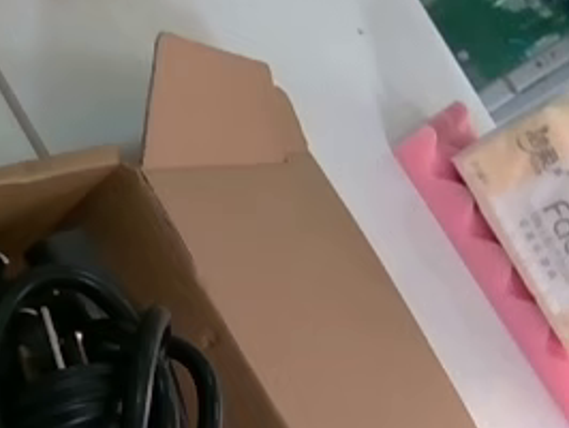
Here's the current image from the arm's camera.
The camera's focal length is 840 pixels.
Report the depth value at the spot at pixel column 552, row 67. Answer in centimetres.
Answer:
202.1 cm
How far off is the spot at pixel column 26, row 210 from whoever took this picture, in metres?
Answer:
0.247 m
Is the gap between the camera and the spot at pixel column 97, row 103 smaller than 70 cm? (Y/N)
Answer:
Y
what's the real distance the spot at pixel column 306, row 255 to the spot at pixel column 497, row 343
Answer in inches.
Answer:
9.1 in
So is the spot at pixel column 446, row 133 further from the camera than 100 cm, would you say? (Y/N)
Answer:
N
